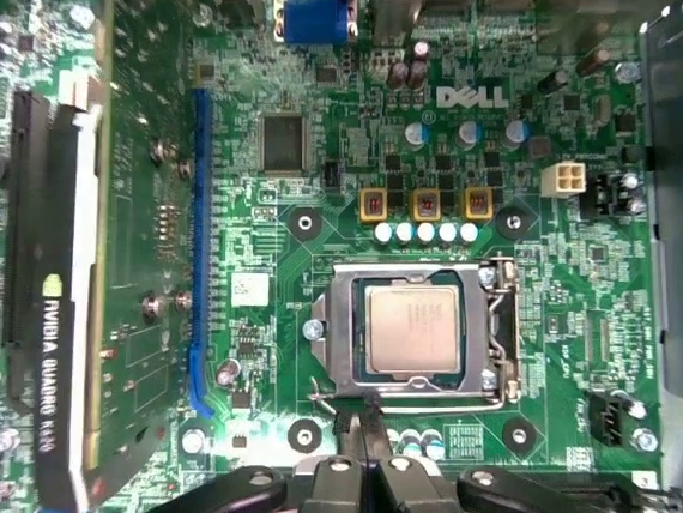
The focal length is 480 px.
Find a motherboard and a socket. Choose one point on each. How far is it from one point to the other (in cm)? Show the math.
Motherboard: at (343, 177), depth ≈ 17.3 cm
Socket: at (415, 331), depth ≈ 16.3 cm
Difference in the image plane ≈ 5.9 cm
Depth difference = 17.3 - 16.3 = 1.0 cm
Total distance = √(difference in the image plane² + depth difference²) = √(5.9² + 1.0²) = 6.0 cm
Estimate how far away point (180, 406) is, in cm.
16.6
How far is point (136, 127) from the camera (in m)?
0.114
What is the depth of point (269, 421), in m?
0.166
